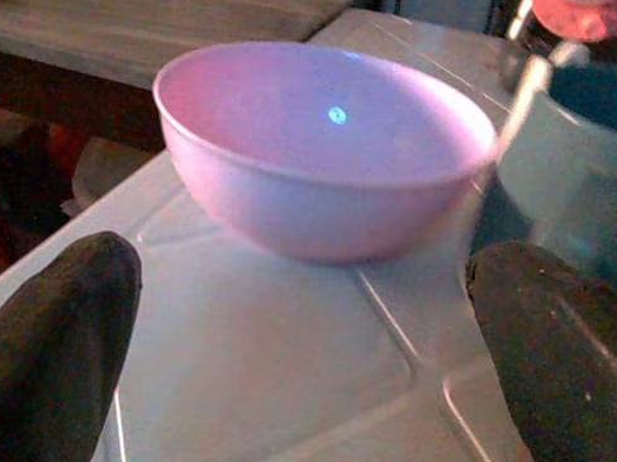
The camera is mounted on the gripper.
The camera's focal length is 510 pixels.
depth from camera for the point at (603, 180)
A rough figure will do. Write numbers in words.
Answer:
fifteen centimetres
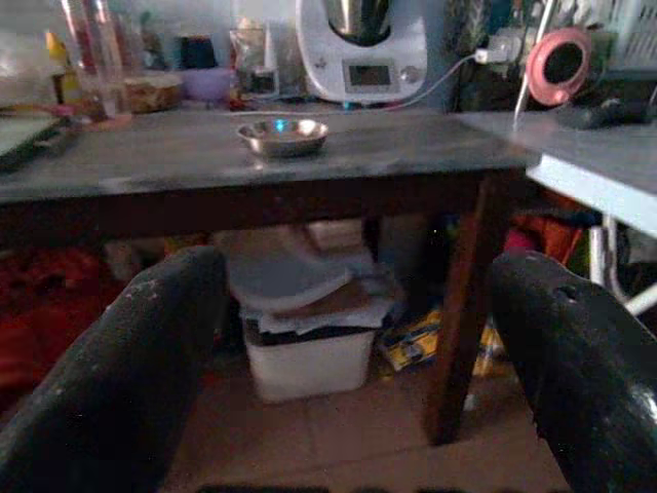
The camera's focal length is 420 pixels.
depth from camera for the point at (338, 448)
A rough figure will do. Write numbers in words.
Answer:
ninety-three centimetres
